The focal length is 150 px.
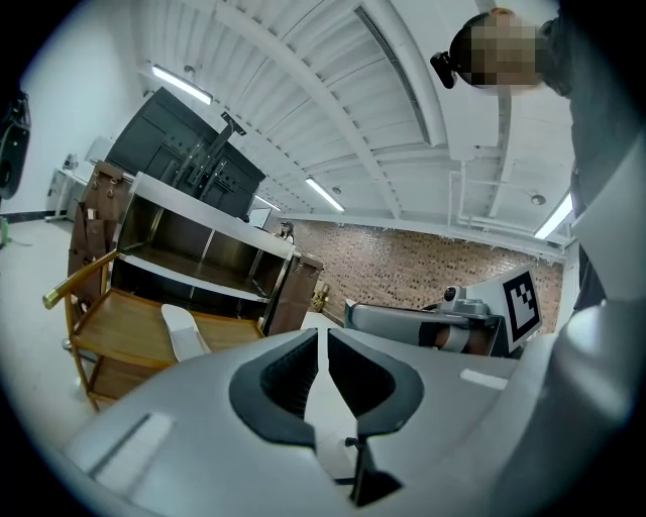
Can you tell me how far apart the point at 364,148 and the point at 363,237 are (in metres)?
2.198

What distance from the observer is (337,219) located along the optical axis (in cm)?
461.1

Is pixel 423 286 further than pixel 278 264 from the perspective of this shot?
Yes

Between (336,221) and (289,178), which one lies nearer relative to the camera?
(289,178)

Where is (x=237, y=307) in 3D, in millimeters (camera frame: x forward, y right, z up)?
(1045, -651, -392)

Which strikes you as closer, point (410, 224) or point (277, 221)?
point (410, 224)

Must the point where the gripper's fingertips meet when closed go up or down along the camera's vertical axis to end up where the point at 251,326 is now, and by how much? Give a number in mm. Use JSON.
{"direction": "down", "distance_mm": 283}

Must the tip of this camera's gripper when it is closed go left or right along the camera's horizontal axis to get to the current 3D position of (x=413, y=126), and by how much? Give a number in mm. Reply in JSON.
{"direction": "right", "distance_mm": 1075}

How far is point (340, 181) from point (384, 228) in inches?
59.50

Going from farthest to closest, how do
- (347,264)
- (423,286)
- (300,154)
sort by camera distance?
1. (347,264)
2. (300,154)
3. (423,286)

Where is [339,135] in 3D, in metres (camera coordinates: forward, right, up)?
(1.984, 0.254, 1.855)

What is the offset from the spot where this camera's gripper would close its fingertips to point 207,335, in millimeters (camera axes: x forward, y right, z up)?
(348, -446, -248)

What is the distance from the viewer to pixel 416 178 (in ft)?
6.999

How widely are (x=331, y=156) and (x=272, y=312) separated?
282.0cm

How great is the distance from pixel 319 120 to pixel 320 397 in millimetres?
3645

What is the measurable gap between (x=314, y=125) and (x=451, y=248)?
3.228 meters

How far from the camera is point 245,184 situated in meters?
1.238

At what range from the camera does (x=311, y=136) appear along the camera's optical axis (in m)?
2.198

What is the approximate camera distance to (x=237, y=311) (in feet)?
3.404

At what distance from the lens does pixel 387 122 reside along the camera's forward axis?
4.783 ft

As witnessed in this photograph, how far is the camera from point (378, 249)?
3.411 m

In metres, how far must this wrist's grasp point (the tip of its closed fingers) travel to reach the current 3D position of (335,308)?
3.729

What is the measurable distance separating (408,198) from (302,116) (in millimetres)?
2421

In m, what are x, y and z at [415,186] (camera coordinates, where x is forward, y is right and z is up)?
(2.334, 1.637, 1.245)

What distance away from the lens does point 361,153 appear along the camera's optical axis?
1968mm

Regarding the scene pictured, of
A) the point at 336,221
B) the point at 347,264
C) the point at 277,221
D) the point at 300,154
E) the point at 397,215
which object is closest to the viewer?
the point at 300,154

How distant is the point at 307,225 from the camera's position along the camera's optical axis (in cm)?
554.8
